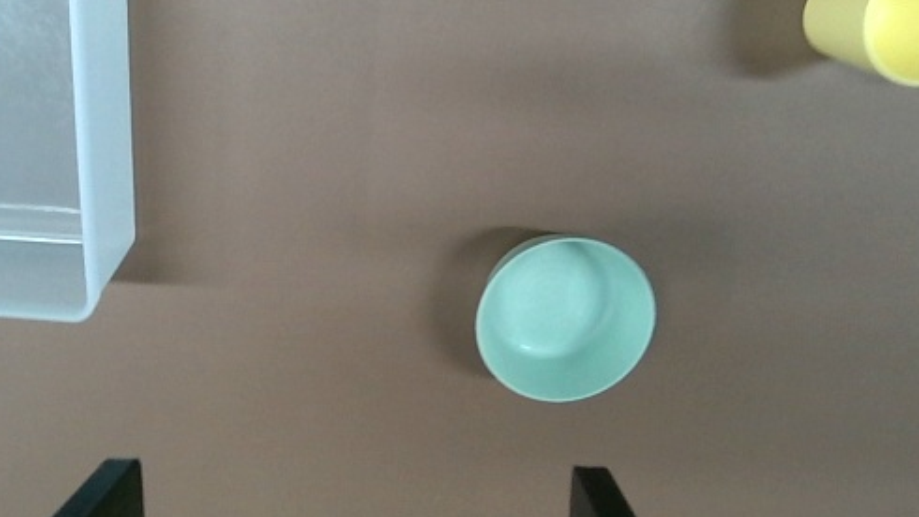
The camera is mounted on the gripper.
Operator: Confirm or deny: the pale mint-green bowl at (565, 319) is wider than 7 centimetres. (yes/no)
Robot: Yes.
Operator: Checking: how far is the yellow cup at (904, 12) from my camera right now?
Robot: It's 44.8 centimetres away.
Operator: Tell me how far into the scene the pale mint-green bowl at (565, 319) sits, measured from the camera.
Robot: Maybe 52.7 centimetres.
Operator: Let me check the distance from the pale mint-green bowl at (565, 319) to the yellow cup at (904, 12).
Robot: 29.0 centimetres or so.
